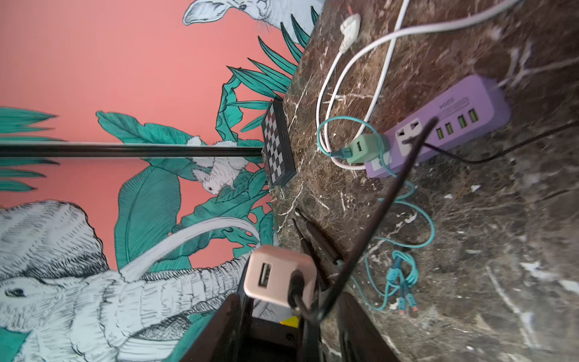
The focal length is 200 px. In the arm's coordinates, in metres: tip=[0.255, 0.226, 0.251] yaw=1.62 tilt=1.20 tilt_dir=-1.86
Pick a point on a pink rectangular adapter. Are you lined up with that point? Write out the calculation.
Pink rectangular adapter: pixel (274, 264)
Spot straight below the gripper: (532, 231)
Gap right in the image ~ -0.025 m
Gap up in the image ~ 0.004 m
Image right, in the arm's axes = (cos(yaw), sin(yaw)) = (cos(1.62), sin(1.62)) = (-0.049, 0.999)
Image up, in the arm's axes = (-sin(yaw), cos(yaw)) = (-0.999, -0.049)
Move = gap right * image right + gap up * image up = -0.025 * (-0.049, 0.999) + 0.004 * (-0.999, -0.049) = (-0.003, -0.025) m
Target = tip + move = (0.255, 0.226) + (-0.003, -0.025) = (0.252, 0.201) m
Distance to move = sqrt((-0.003)**2 + (-0.025)**2) = 0.025 m
Lined up (within 0.02 m)? 0.025 >= 0.02, so no
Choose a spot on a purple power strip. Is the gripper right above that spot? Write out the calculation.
Purple power strip: pixel (471, 108)
Spot straight below the gripper: (532, 231)
Gap right in the image ~ -0.044 m
Gap up in the image ~ 0.105 m
Image right, in the arm's axes = (cos(yaw), sin(yaw)) = (cos(1.62), sin(1.62)) = (-0.049, 0.999)
Image up, in the arm's axes = (-sin(yaw), cos(yaw)) = (-0.999, -0.049)
Move = gap right * image right + gap up * image up = -0.044 * (-0.049, 0.999) + 0.105 * (-0.999, -0.049) = (-0.103, -0.049) m
Target = tip + move = (0.255, 0.226) + (-0.103, -0.049) = (0.152, 0.177) m
Distance to move = sqrt((-0.103)**2 + (-0.049)**2) = 0.114 m
Lined up (within 0.02 m)? 0.114 >= 0.02, so no
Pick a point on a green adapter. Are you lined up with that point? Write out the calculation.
Green adapter: pixel (365, 147)
Spot straight below the gripper: (532, 231)
Gap right in the image ~ -0.132 m
Gap up in the image ~ 0.072 m
Image right, in the arm's axes = (cos(yaw), sin(yaw)) = (cos(1.62), sin(1.62)) = (-0.049, 0.999)
Image up, in the arm's axes = (-sin(yaw), cos(yaw)) = (-0.999, -0.049)
Move = gap right * image right + gap up * image up = -0.132 * (-0.049, 0.999) + 0.072 * (-0.999, -0.049) = (-0.065, -0.135) m
Target = tip + move = (0.255, 0.226) + (-0.065, -0.135) = (0.190, 0.091) m
Distance to move = sqrt((-0.065)**2 + (-0.135)**2) = 0.150 m
Lined up (within 0.02 m)? 0.150 >= 0.02, so no
